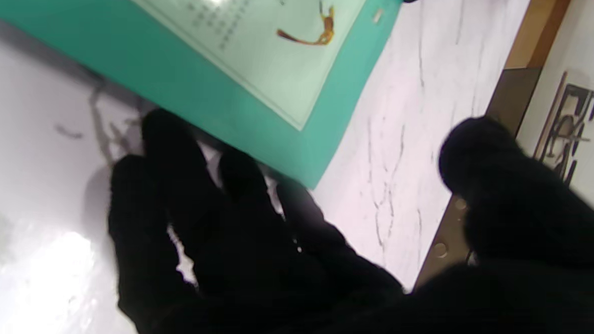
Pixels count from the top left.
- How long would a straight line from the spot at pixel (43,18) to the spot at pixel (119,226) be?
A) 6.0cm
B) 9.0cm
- A
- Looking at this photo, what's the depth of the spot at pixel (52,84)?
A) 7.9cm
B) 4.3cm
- A
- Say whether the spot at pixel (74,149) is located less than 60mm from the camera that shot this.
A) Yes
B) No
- B
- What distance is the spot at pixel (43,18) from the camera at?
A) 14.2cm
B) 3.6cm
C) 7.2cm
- C
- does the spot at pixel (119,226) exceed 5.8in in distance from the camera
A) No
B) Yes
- A
